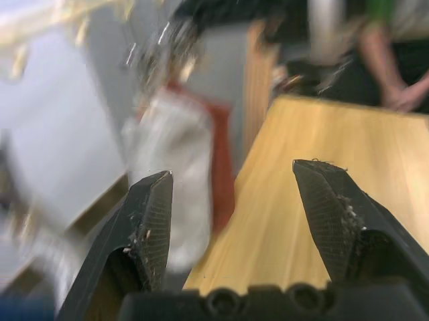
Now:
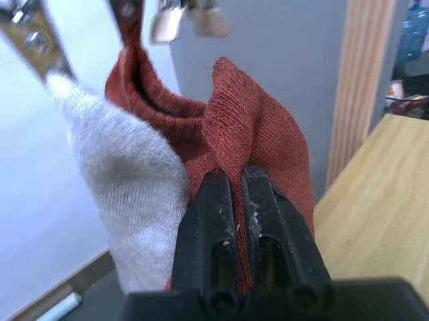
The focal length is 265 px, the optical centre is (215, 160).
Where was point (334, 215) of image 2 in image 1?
[252, 169]
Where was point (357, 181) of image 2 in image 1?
[262, 146]
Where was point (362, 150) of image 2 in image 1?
[262, 124]
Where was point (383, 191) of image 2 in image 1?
[278, 150]
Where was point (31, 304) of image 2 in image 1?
out of view
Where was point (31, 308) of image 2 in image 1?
out of view
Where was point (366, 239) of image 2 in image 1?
[272, 180]
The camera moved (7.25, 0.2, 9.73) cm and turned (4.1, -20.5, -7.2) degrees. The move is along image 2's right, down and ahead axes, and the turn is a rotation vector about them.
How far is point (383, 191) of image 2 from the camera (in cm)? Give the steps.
Match in image 1: (278, 150)
Lens distortion: small
Corrected for the turn = (278, 150) rotated by (-4.1, 20.5, 7.2) degrees = (392, 185)
Parallax in x = 392 − 383 = 9 px, too small to triangulate
Depth by eye ≈ 29.3 cm
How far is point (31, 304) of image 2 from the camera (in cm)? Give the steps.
Match in image 1: out of view, so can't triangulate
Depth by eye ≈ 92.5 cm
